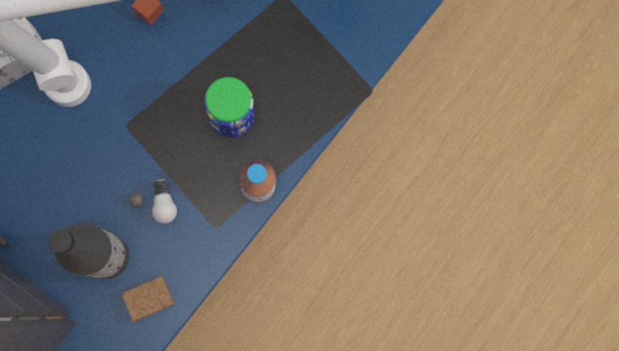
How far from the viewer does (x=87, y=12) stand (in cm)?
140.9

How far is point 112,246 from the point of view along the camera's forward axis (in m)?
1.20

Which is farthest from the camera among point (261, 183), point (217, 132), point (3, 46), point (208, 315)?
point (208, 315)

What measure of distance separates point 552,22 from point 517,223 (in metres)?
0.62

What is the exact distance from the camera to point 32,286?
4.181 feet

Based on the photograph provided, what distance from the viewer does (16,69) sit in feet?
4.41

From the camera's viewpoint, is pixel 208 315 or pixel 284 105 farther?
pixel 208 315

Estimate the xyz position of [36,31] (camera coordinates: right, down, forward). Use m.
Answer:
(-0.484, -0.255, 1.387)

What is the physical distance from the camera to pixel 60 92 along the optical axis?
4.408 ft

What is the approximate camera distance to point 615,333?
2185 mm

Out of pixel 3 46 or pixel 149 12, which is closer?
pixel 3 46

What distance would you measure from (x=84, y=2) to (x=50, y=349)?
563 mm

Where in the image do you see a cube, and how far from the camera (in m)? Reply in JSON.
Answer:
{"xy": [147, 9], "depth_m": 1.377}

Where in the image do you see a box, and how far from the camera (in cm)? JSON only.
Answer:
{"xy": [147, 298], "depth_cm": 130.7}

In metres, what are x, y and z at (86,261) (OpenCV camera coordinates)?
(-0.320, 0.123, 1.125)

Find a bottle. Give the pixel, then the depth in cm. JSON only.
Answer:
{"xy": [90, 251], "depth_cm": 111.9}

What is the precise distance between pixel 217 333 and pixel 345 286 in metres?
0.37

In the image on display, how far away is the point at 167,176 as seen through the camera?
4.480 ft

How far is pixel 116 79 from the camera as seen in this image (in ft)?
4.56

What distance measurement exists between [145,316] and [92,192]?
23.4cm

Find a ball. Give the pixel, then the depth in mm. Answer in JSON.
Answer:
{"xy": [136, 199], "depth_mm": 1331}
